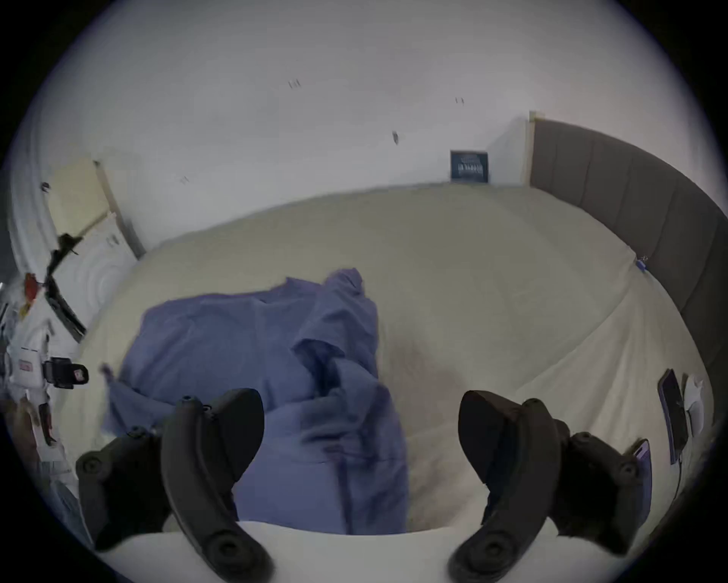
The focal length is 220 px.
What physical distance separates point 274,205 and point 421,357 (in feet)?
2.885

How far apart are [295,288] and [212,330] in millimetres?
186

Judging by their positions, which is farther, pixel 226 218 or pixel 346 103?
pixel 226 218

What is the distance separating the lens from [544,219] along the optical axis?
1.353 ft

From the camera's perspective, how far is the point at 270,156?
2.292ft

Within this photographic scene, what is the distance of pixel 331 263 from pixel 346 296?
0.582 feet

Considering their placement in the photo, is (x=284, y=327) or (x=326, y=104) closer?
(x=284, y=327)

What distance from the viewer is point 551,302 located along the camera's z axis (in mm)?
243

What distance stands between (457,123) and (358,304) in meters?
0.864

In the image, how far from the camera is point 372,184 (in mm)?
803

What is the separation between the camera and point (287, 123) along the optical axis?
0.619m

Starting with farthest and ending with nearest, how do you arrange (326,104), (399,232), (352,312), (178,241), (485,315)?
(178,241) → (326,104) → (399,232) → (485,315) → (352,312)

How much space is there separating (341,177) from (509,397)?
86.5 centimetres

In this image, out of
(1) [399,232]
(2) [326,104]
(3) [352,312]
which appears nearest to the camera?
(3) [352,312]

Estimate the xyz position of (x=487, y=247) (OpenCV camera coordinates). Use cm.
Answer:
(23.7, -8.6, 36.5)

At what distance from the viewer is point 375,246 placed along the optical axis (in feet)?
1.370

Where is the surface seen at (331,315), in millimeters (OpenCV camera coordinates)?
(-32, 23, 209)

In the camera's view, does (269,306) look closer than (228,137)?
Yes

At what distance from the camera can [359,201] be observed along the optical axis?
64.7 centimetres

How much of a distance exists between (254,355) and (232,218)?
872mm

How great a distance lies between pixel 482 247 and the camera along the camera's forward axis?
0.366 m

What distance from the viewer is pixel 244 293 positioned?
36.5 centimetres

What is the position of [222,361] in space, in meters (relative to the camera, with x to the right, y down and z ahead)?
(-0.206, 0.101, 0.260)
